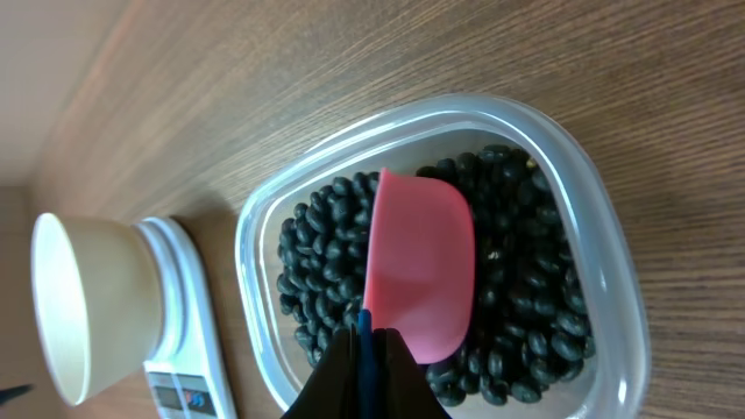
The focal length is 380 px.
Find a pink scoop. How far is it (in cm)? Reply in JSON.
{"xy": [417, 302], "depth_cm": 12.4}
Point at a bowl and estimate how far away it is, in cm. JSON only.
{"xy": [446, 126], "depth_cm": 11.8}
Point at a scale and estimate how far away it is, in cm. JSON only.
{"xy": [187, 377], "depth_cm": 35.6}
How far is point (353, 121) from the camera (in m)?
0.230
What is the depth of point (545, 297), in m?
0.128
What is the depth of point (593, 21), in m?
0.148
